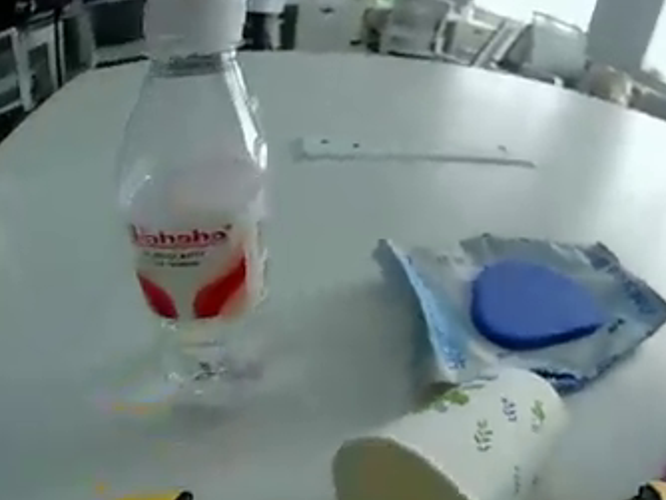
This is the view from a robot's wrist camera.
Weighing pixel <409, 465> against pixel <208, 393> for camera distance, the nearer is pixel <409, 465>.
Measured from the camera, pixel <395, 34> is 293 cm away.
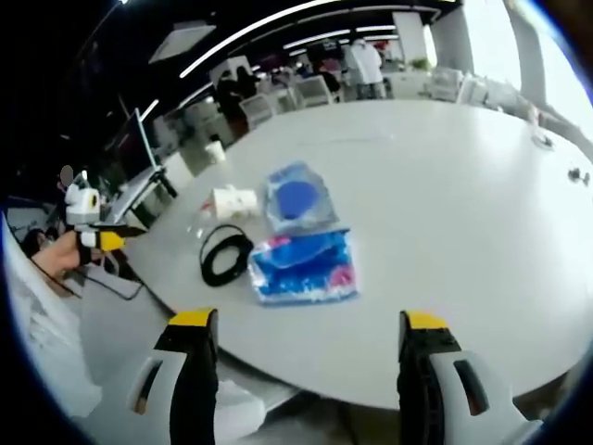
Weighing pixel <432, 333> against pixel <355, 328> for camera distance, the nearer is pixel <432, 333>.
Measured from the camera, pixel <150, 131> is 323 cm away.
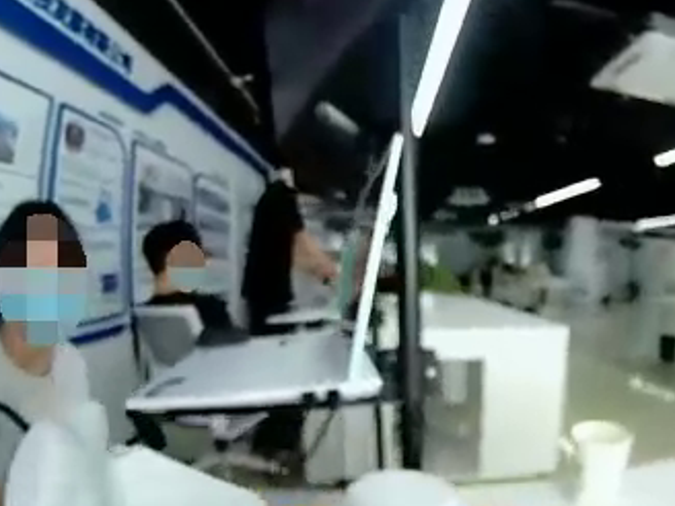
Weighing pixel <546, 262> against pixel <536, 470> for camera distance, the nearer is pixel <536, 470>.
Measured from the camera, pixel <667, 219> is 386 cm away.
